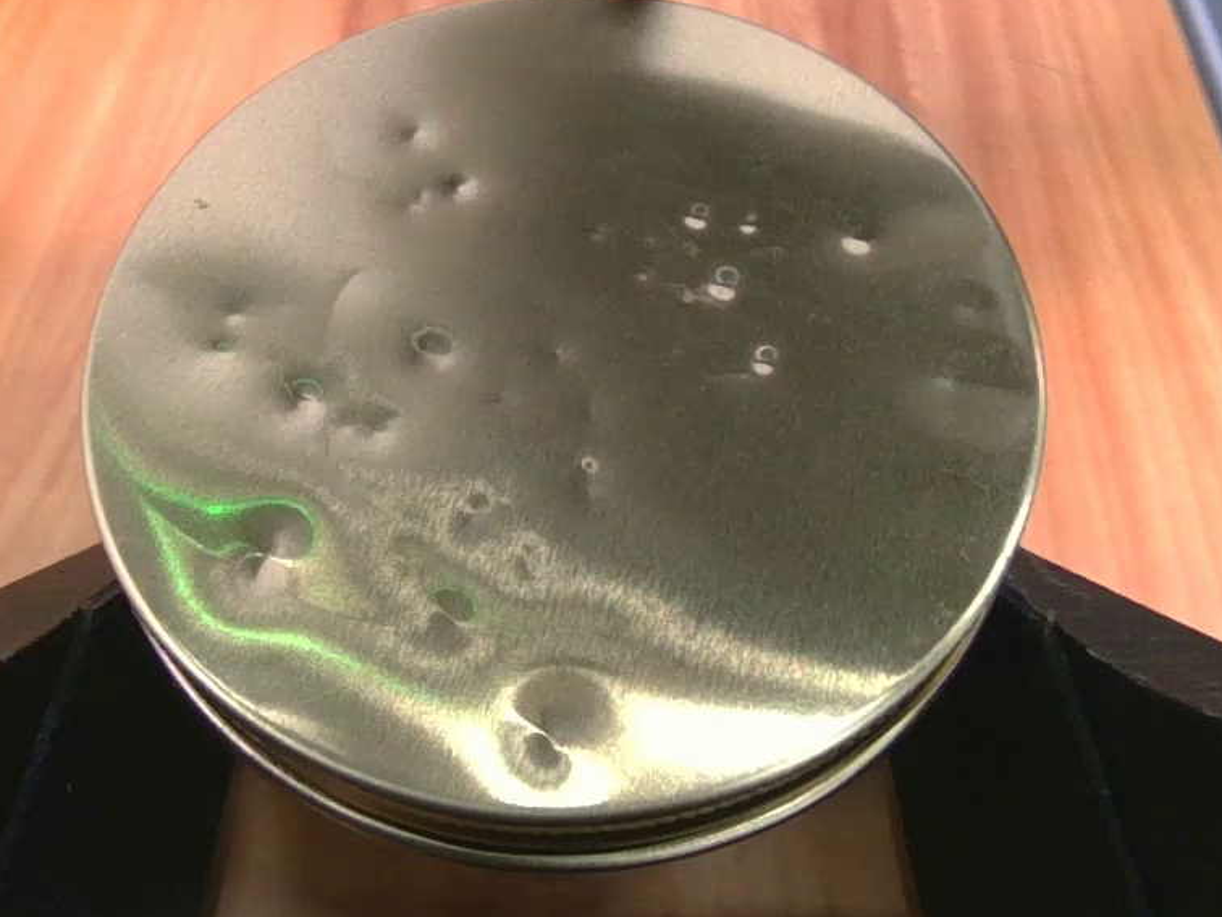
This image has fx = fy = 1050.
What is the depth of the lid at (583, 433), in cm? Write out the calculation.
Physical size ≈ 7.7 cm
Edges: (84, 372), (1034, 488)
Size in pixels = √((1034 − 84)² + (488 − 372)²) = 957 px
Distance from the camera = focal length × physical size / size in pixels = 1050 × 7.7 / 957 = 8.4 cm
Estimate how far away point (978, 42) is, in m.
0.206
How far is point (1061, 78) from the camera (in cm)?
20.1
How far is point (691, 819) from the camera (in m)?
0.074
